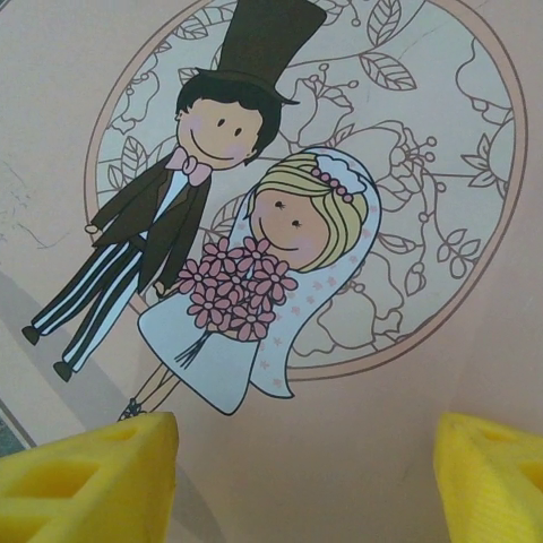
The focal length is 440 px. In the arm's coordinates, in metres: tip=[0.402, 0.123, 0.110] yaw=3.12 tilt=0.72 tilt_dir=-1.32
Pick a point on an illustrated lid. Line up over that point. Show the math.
Illustrated lid: at (313, 226)
Spot straight below the gripper: (315, 430)
Gap right in the picture ≈ 0.000 m
Gap up in the picture ≈ 0.048 m
Picture right, in the arm's axes = (cos(yaw), sin(yaw)) = (cos(3.12), sin(3.12)) = (-1.000, 0.022)
Picture up, in the arm's axes = (-sin(yaw), cos(yaw)) = (-0.022, -1.000)
Move = gap right × picture right + gap up × picture up = 0.000 × (-1.000, 0.022) + 0.048 × (-0.022, -1.000) = (-0.001, -0.048) m
Goal = tip + move = (0.402, 0.123) + (-0.001, -0.048) = (0.401, 0.075) m
Length of the move = √((-0.001)² + (-0.048)²) = 0.048 m
Lined up already (within 0.02 m)? 0.048 ≥ 0.02, so no
